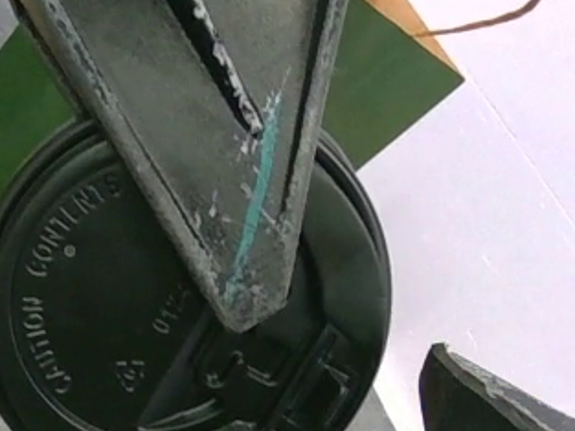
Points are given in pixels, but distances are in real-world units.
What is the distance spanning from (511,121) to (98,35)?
0.713 metres

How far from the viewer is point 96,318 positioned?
149 mm

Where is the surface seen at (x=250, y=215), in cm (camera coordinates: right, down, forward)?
(-0.7, 0.0, 14.4)

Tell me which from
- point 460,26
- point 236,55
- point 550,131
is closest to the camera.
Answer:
point 236,55

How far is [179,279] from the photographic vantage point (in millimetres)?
150

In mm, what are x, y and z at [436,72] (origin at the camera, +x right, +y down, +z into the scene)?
(90, -88, 512)

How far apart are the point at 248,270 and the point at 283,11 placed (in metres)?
0.047

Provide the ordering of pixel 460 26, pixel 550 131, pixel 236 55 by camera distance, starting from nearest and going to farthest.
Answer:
pixel 236 55
pixel 550 131
pixel 460 26

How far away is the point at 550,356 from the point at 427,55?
364 millimetres

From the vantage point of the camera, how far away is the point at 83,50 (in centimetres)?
12.8

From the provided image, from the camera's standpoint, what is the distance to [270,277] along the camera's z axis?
145mm

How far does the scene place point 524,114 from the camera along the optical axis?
0.796 m

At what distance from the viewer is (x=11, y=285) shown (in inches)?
5.71

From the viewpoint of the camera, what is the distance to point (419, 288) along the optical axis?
32.27 inches

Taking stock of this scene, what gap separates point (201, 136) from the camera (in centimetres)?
14.1

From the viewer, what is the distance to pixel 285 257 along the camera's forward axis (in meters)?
0.147

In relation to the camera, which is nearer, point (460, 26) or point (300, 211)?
point (300, 211)

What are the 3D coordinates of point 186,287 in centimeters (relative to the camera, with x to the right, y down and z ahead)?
(-2.0, 1.4, 15.0)

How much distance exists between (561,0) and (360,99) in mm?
378

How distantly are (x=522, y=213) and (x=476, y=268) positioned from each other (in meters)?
0.067

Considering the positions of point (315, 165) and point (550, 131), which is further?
point (550, 131)

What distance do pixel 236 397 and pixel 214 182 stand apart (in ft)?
0.143

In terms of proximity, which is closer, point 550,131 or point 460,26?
point 550,131
